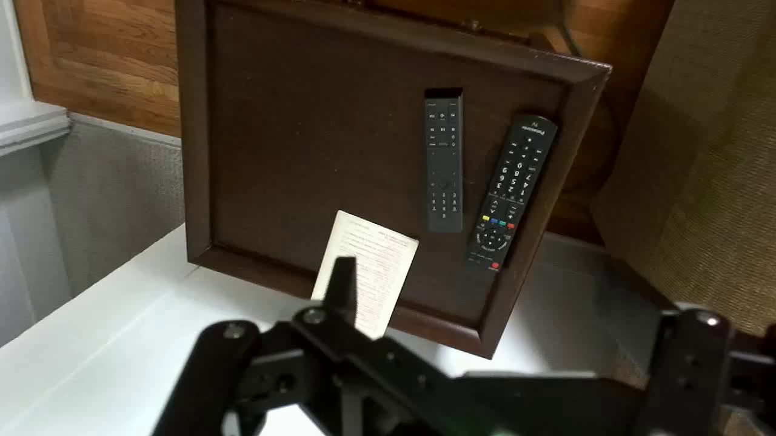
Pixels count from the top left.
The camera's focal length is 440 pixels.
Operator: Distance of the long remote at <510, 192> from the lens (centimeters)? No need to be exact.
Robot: Approximately 54 cm.
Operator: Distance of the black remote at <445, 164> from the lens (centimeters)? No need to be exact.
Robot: Approximately 55 cm.
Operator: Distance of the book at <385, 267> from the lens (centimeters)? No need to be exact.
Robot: Approximately 64 cm.
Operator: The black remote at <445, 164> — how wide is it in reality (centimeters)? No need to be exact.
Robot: About 4 cm, judging by the image.
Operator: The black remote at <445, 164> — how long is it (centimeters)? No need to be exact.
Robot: Best guess, 18 cm.
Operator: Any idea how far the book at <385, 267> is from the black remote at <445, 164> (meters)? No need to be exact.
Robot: My estimate is 0.18 m.
